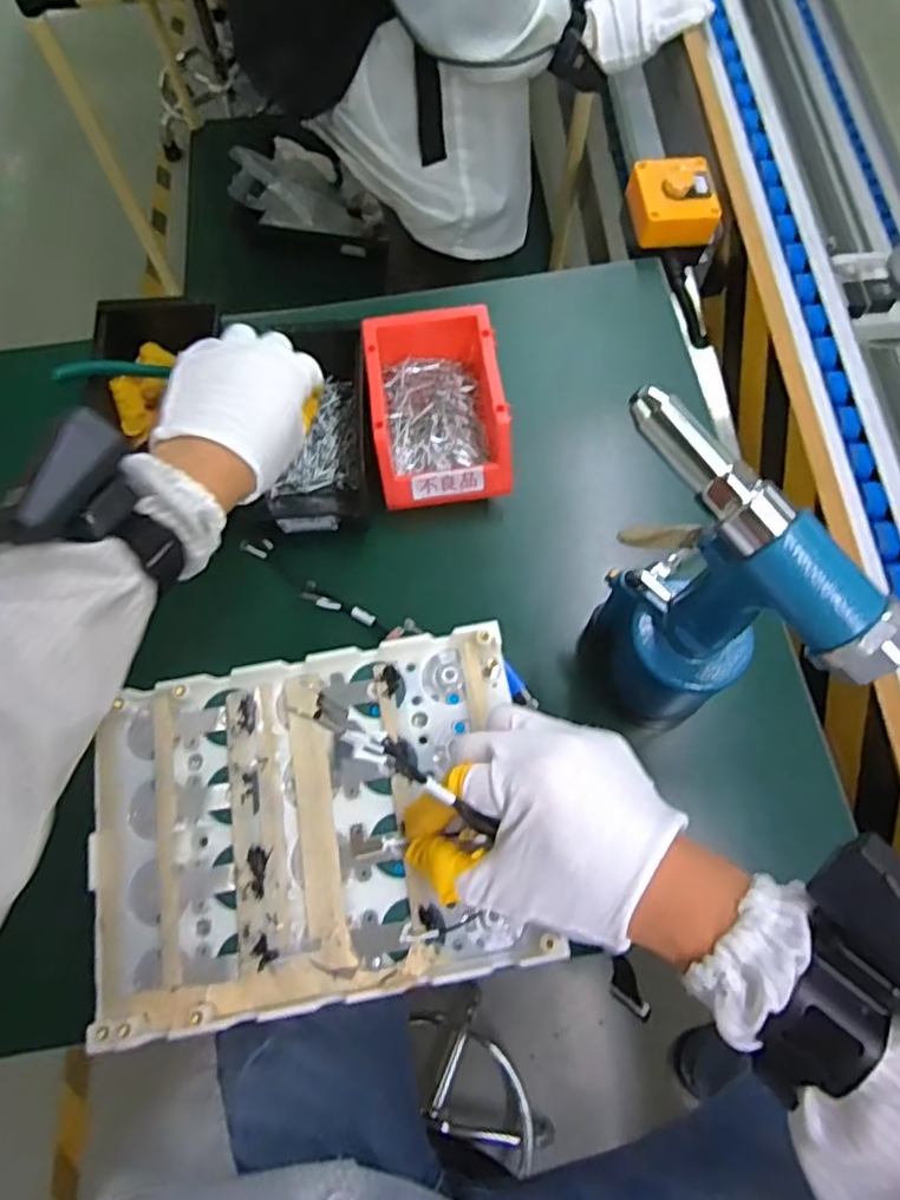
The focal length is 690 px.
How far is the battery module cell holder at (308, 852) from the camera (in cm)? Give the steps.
Endpoints: (86, 1049), (567, 950)
Physical span ≈ 26.4 cm
Span in the image = √((567 − 86)² + (1049 − 950)²) = 491 px
Depth = focal length × physical span ÷ span in the image = 690 × 26.4 ÷ 491 = 37.1 cm
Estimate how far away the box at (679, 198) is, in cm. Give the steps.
Endpoints: (625, 202), (720, 202)
Physical span ≈ 9.5 cm
Span in the image = 720 − 625 = 95 px
Depth = focal length × physical span ÷ span in the image = 690 × 9.5 ÷ 95 = 69.0 cm
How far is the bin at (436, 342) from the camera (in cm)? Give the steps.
Endpoints: (426, 310), (452, 504)
Physical span ≈ 16.8 cm
Span in the image = √((452 − 426)² + (504 − 310)²) = 196 px
Depth = focal length × physical span ÷ span in the image = 690 × 16.8 ÷ 196 = 59.1 cm
